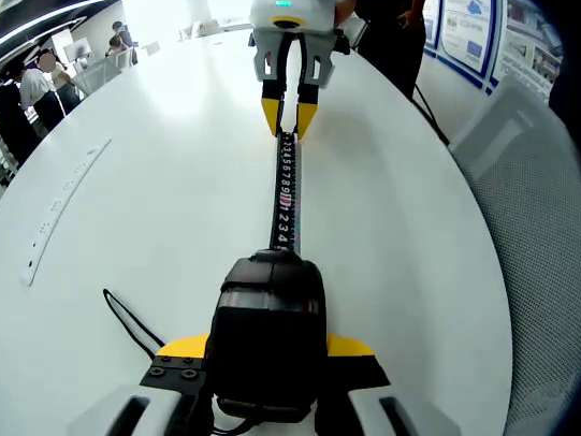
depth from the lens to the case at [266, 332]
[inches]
Approximately 2.6 inches
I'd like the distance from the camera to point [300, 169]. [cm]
Approximately 23.1 centimetres
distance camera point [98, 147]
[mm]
Approximately 290 millimetres
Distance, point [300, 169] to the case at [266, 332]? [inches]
Approximately 7.4 inches
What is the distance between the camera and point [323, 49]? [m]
Approximately 0.185 metres
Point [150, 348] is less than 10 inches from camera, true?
Yes
